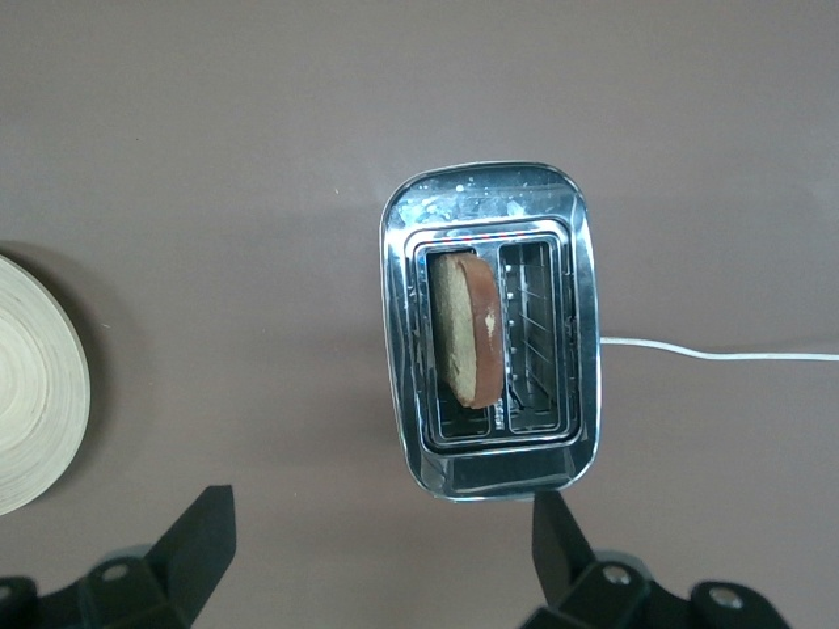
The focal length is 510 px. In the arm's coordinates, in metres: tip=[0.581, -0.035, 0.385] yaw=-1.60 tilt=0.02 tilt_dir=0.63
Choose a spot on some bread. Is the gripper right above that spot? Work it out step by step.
Bread: pixel (464, 291)
Spot straight below the gripper: (409, 369)
Error right in the image ≈ 0.038 m
Error up in the image ≈ 0.059 m
Image right, in the arm's axes = (cos(yaw), sin(yaw)) = (cos(-1.60), sin(-1.60)) = (-0.029, -1.000)
Image up, in the arm's axes = (-sin(yaw), cos(yaw)) = (1.000, -0.029)
Move = error right * image right + error up * image up = 0.038 * (-0.029, -1.000) + 0.059 * (1.000, -0.029) = (0.058, -0.040) m
Target = tip + move = (0.581, -0.035) + (0.058, -0.040) = (0.639, -0.075) m
Length of the move = sqrt(0.058^2 + (-0.040)^2) = 0.070 m
Lined up (within 0.02 m)? 0.070 >= 0.02, so no
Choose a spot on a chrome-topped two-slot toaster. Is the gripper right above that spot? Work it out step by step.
Chrome-topped two-slot toaster: pixel (511, 212)
Spot straight below the gripper: (409, 369)
Error right in the image ≈ 0.074 m
Error up in the image ≈ 0.111 m
Image right, in the arm's axes = (cos(yaw), sin(yaw)) = (cos(-1.60), sin(-1.60)) = (-0.029, -1.000)
Image up, in the arm's axes = (-sin(yaw), cos(yaw)) = (1.000, -0.029)
Move = error right * image right + error up * image up = 0.074 * (-0.029, -1.000) + 0.111 * (1.000, -0.029) = (0.109, -0.077) m
Target = tip + move = (0.581, -0.035) + (0.109, -0.077) = (0.690, -0.112) m
Length of the move = sqrt(0.109^2 + (-0.077)^2) = 0.133 m
Lined up (within 0.02 m)? 0.133 >= 0.02, so no
